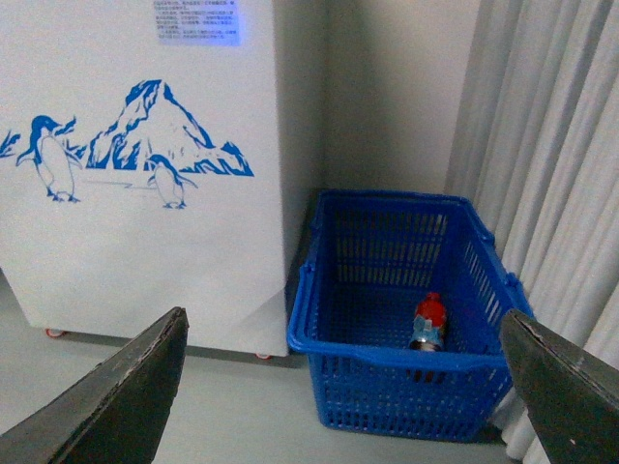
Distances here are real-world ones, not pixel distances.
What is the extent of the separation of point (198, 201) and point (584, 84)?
514 millimetres

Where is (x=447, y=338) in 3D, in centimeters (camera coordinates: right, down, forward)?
(28.5, 21.2, 79.5)

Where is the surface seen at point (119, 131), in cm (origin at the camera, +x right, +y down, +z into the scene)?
(-26.0, -14.3, 52.3)

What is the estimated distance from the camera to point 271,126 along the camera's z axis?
19.78 inches

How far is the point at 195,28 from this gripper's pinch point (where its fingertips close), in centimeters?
46.0

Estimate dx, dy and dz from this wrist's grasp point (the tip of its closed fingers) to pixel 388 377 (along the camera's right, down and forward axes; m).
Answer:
(0.108, 0.185, 0.466)

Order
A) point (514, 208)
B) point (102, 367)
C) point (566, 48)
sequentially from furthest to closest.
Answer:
point (514, 208) → point (566, 48) → point (102, 367)

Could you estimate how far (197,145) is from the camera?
1.714 feet

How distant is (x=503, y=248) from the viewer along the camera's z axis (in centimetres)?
64.7

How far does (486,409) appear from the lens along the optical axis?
58.2 centimetres

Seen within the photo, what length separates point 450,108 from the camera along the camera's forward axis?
2.903 feet

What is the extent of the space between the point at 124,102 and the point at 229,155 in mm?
150

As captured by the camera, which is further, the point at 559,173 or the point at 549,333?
the point at 559,173

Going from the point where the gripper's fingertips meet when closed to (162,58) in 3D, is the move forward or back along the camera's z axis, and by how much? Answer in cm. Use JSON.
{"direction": "forward", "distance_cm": 36.7}

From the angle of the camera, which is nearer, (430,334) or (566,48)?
(566,48)

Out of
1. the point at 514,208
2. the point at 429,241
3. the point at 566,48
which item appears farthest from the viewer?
the point at 429,241

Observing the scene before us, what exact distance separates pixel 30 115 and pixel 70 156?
0.225 feet

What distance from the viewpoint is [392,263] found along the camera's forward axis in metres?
0.900

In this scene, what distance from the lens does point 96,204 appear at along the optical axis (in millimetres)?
588

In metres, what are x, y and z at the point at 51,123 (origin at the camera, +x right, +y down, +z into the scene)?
(-0.356, -0.157, 0.526)

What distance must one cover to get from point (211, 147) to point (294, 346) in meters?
0.293

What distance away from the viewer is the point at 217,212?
57.5cm

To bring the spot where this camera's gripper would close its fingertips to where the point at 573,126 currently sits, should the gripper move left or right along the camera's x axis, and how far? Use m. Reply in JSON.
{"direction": "right", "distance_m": 0.305}

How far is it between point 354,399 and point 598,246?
39.9cm

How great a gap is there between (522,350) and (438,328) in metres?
0.717

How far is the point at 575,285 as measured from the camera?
1.480 feet

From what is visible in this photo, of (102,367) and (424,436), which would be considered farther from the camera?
(424,436)
